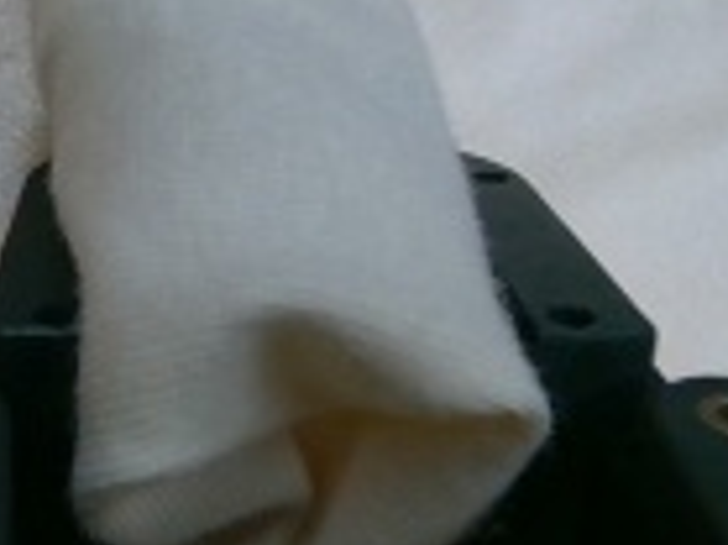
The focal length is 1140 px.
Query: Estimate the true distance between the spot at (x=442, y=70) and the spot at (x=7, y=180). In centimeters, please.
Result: About 4.8 cm
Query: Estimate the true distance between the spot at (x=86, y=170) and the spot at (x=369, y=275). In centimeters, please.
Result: About 2.3 cm
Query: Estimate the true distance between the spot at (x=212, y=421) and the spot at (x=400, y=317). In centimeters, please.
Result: About 1.4 cm
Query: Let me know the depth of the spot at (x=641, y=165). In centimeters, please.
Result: About 12.9 cm
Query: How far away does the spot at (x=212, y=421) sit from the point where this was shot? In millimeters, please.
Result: About 75 mm
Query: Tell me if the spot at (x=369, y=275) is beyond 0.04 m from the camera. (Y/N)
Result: Y
